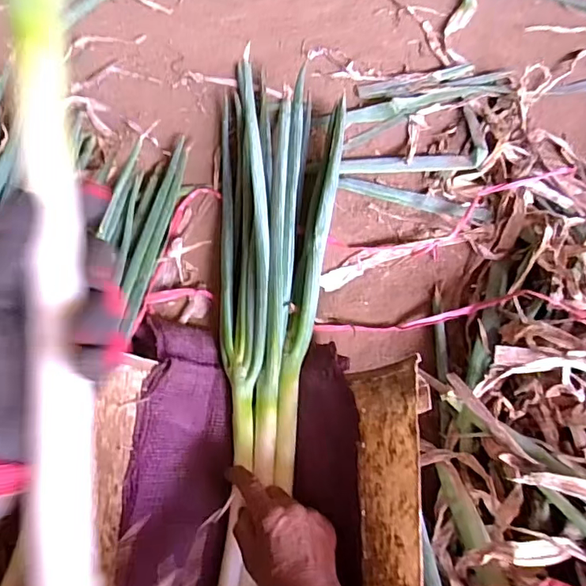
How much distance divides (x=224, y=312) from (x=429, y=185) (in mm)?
391

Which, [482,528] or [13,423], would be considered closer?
[13,423]

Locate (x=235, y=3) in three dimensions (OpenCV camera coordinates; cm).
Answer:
(-11.5, -57.2, 92.4)

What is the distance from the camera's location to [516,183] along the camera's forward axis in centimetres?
77.6

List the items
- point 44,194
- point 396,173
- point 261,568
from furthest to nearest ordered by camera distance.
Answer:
point 396,173, point 261,568, point 44,194

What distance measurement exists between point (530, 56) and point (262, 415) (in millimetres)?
884

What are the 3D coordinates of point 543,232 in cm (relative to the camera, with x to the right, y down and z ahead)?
(34.5, -8.5, 69.9)

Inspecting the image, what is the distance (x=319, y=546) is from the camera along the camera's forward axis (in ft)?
1.470

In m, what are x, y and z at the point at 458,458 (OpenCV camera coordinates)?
(0.171, 0.172, 0.530)

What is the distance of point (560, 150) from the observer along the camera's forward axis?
848mm

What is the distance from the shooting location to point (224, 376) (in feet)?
1.885

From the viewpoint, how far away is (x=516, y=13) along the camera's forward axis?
1.003 meters

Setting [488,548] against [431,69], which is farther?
[431,69]

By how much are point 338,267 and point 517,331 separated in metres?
0.234

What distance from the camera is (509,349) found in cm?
59.4

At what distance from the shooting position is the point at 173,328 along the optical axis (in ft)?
1.924

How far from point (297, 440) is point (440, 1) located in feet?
3.048

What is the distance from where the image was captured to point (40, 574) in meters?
0.197

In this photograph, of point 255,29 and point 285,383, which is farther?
point 255,29

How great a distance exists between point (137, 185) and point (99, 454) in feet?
1.272

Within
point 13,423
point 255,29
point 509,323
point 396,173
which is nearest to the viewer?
point 13,423

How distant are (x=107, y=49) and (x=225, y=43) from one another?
0.211 meters

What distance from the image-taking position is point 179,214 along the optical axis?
0.691m
